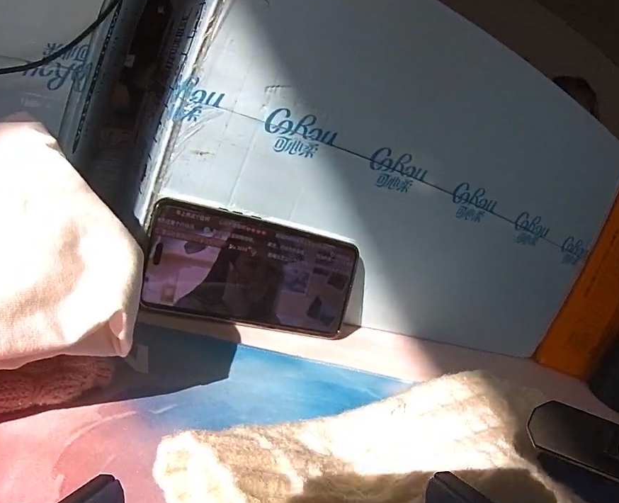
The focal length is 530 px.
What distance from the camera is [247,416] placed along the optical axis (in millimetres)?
266

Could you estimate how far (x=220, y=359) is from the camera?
30.9cm

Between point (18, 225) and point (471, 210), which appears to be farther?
point (471, 210)

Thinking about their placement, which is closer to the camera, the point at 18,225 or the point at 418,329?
the point at 18,225

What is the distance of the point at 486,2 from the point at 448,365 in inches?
171.33

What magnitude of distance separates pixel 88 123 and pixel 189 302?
6.68 inches

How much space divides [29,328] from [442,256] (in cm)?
35.6

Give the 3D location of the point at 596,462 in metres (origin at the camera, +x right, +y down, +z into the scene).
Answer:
(0.100, 0.067, 0.151)

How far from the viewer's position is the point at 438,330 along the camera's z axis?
496mm

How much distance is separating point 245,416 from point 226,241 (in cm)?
13.3

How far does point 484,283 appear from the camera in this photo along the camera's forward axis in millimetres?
491

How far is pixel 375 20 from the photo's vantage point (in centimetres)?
34.9

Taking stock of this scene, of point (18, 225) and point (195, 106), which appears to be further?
point (195, 106)

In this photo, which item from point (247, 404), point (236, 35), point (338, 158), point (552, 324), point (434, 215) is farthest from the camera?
point (552, 324)

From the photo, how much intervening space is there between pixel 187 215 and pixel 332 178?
10.9 centimetres

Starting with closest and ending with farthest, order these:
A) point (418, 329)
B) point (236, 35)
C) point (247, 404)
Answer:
point (247, 404) → point (236, 35) → point (418, 329)

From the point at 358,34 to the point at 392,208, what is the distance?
0.139 m

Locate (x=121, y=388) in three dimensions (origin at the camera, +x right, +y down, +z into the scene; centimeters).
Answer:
(-9.4, 6.6, 24.5)

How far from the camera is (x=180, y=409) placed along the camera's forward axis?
248mm

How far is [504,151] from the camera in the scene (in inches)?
17.16

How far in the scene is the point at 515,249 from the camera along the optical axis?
489 mm

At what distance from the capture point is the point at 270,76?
13.28 inches

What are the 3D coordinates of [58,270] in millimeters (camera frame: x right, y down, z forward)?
(-101, 5, 198)
